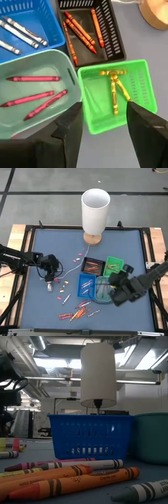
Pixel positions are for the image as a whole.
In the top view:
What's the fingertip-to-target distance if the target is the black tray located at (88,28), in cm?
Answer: 26.9 centimetres
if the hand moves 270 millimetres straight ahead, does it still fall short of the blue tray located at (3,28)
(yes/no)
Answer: No
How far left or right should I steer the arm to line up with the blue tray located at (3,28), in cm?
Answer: Left 17.0 centimetres
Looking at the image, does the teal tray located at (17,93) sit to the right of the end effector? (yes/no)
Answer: No
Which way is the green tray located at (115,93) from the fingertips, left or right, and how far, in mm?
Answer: Right 41 millimetres
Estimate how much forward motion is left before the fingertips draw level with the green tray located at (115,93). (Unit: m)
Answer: 0.200 metres
